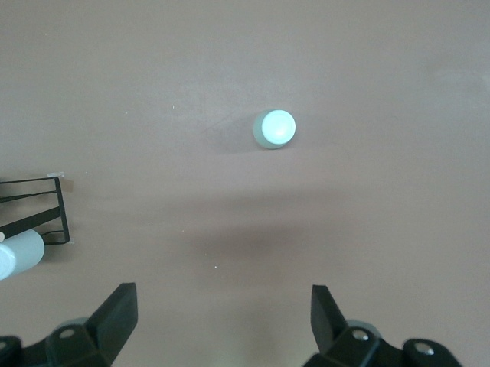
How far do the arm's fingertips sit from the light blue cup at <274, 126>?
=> 0.359 metres.
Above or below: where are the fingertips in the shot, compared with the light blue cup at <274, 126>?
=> Below.
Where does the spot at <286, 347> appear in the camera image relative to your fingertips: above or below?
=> Below.
